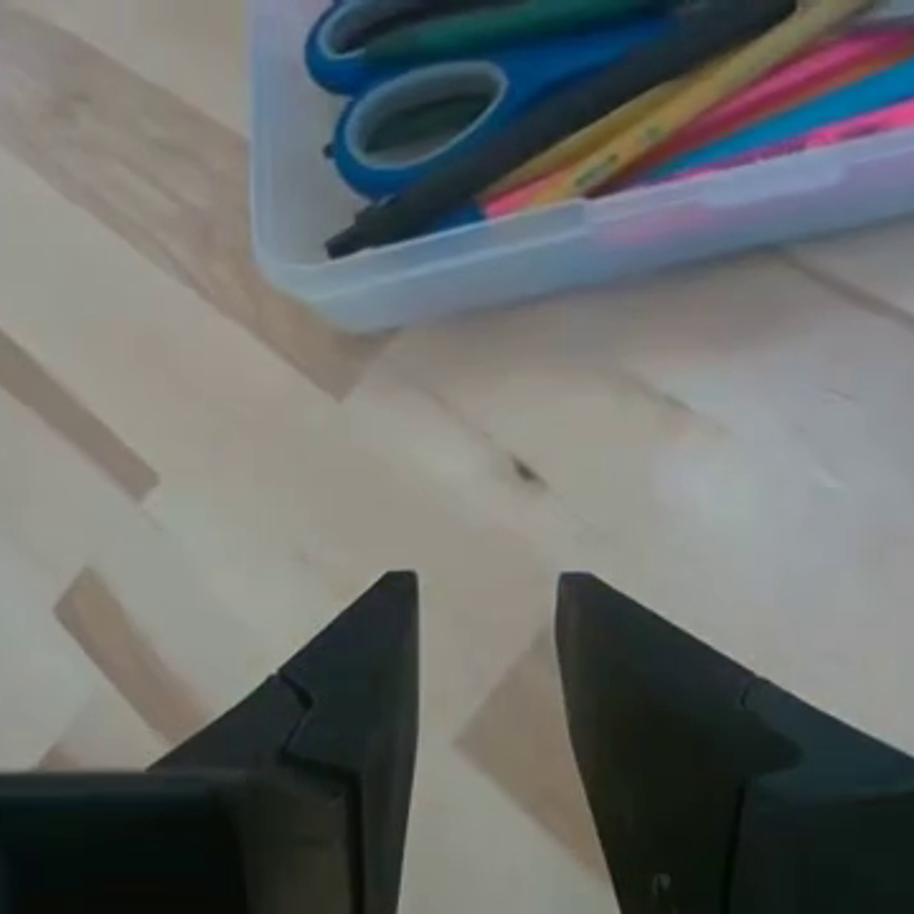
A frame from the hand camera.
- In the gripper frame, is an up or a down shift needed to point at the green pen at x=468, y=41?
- up
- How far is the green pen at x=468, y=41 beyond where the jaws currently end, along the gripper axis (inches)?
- 5.3 inches
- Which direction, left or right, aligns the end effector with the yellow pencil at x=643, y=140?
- right
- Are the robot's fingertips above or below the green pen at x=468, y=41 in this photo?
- below
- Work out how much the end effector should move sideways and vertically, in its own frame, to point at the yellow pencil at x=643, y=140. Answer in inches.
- right by 1.7 inches, up by 2.3 inches
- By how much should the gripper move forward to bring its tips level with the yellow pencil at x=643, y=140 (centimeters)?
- 10.5 centimeters
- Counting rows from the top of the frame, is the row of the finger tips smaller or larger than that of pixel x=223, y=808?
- smaller
